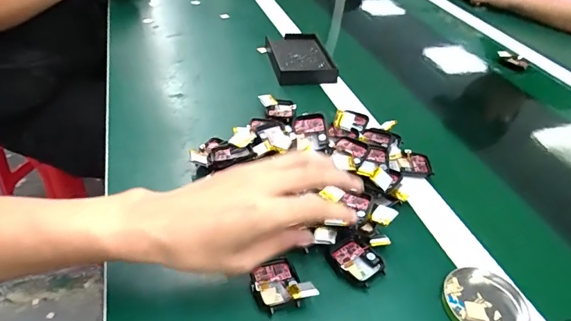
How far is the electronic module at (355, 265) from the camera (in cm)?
35.8
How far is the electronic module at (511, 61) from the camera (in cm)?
77.0
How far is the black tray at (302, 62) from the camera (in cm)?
66.6
